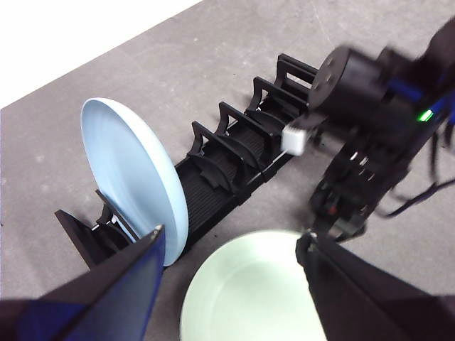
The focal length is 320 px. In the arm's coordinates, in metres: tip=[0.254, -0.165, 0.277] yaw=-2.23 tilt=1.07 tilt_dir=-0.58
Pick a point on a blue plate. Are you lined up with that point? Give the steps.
Blue plate: at (133, 170)
Where the gripper would land if lowered vertically: below the image
Offset right in the image ≈ -0.146 m
Offset up in the image ≈ 0.190 m
Image right, in the arm's axes = (cos(yaw), sin(yaw)) = (cos(-2.23), sin(-2.23)) = (-0.612, -0.790)
Image up, in the arm's axes = (-sin(yaw), cos(yaw)) = (0.790, -0.612)
Move = offset right × image right + offset up × image up = -0.146 × (-0.612, -0.790) + 0.190 × (0.790, -0.612) = (0.239, -0.001) m
Goal = tip + move = (0.254, -0.165) + (0.239, -0.001) = (0.493, -0.166) m
Distance to move = √(0.239² + (-0.001)²) = 0.239 m
Lined up (within 0.02 m)? 0.239 ≥ 0.02, so no
